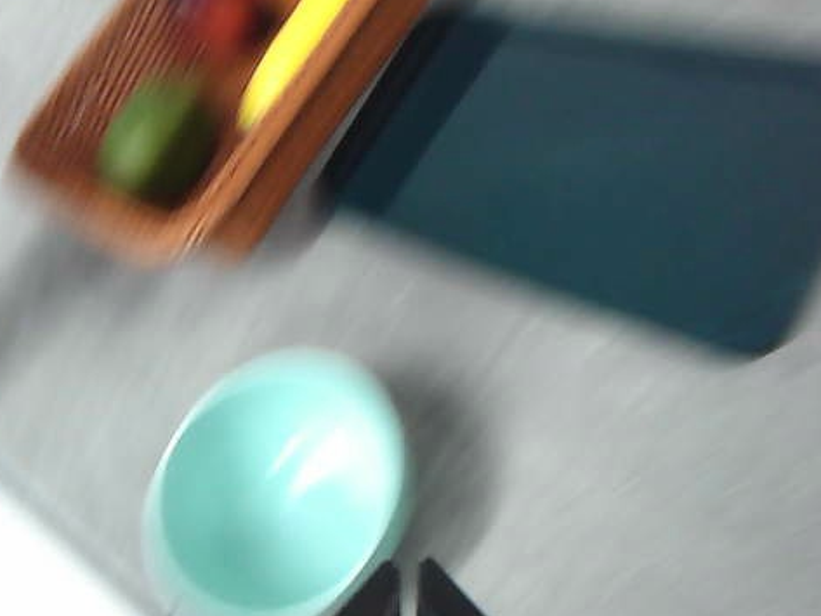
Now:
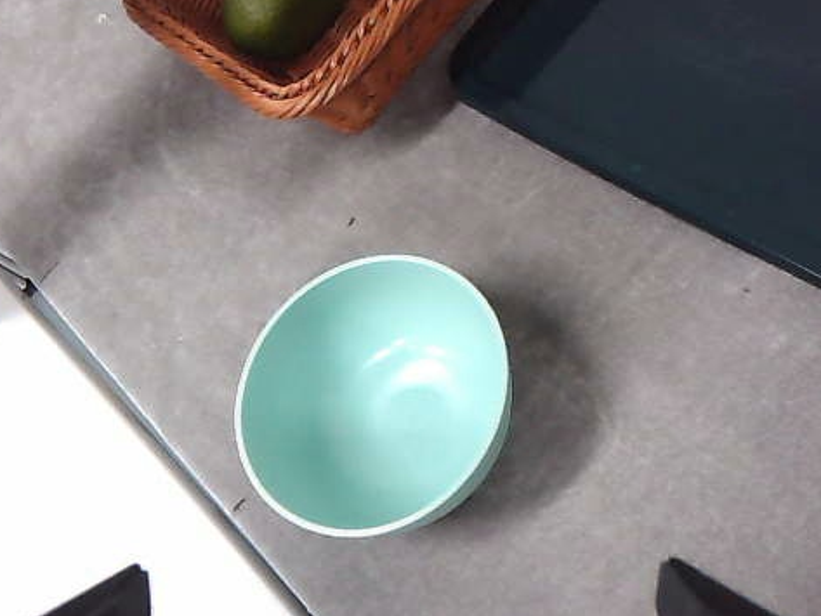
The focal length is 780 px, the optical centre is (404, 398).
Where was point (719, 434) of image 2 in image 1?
[598, 482]
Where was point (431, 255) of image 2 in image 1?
[320, 360]
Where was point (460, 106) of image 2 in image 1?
[335, 221]
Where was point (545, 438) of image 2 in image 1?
[447, 509]
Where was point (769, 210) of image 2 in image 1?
[610, 280]
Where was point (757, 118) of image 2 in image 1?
[589, 203]
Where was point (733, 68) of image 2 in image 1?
[563, 163]
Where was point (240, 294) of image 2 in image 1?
[149, 416]
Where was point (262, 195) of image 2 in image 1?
[163, 321]
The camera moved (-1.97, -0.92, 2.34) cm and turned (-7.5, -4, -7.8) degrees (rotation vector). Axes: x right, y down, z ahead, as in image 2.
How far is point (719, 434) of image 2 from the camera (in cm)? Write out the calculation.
In image 1: (598, 482)
Lens distortion: small
Corrected for the turn = (598, 482) rotated by (7.5, 4, 7.8) degrees = (649, 410)
Parallax in x = 649 - 719 = -70 px
Pixels from centre = 649 - 404 = 245 px
Depth = (focal length · move right - pixels from centre · move ahead) / parallax = (780 · (-1.97) - 245 · 2.34) / (-70) = (-1536.6 - 573.3) / (-70) = -2109.9 / (-70) = 30.1 cm
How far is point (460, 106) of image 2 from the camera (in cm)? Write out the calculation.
In image 1: (335, 221)
Lens distortion: small
Corrected for the turn = (335, 221) rotated by (7.5, 4, 7.8) degrees = (421, 106)
Parallax in x = 421 - 460 = -39 px
Pixels from centre = 421 - 404 = 17 px
Depth = (focal length · move right - pixels from centre · move ahead) / parallax = (780 · (-1.97) - 17 · 2.34) / (-39) = (-1536.6 - 39.78) / (-39) = -1576.38 / (-39) = 40.4 cm
